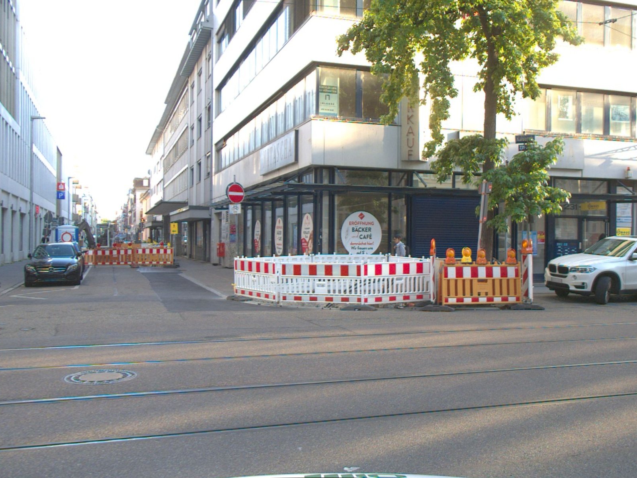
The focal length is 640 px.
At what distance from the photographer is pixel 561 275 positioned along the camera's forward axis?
57.9 feet

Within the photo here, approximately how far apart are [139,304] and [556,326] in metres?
9.73

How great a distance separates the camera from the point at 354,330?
11.2 m

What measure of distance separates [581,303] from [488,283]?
3089 mm

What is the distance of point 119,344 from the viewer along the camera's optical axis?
9.59m

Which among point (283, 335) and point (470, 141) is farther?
point (470, 141)

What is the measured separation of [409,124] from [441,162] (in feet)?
11.0

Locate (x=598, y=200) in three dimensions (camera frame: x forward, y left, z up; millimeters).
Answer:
(24296, -10595, 1406)

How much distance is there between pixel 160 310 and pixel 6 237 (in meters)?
26.9

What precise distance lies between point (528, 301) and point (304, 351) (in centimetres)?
883

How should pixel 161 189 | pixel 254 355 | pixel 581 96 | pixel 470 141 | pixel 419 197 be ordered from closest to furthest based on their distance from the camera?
pixel 254 355, pixel 470 141, pixel 419 197, pixel 581 96, pixel 161 189

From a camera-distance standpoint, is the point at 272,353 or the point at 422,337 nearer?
the point at 272,353

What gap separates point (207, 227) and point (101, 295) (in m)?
22.9

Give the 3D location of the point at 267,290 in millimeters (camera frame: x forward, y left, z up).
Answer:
(16214, 1276, -1234)

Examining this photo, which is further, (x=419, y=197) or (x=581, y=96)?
(x=581, y=96)

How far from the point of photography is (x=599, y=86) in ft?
75.6

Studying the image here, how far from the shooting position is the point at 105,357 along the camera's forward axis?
27.9 ft

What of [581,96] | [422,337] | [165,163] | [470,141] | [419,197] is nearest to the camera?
[422,337]

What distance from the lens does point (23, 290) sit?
21015mm

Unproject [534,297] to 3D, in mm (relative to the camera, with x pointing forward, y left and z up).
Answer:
(17430, -5863, -1514)

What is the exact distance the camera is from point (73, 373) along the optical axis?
7.38m

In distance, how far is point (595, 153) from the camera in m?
23.0

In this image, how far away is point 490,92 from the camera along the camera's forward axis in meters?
17.1
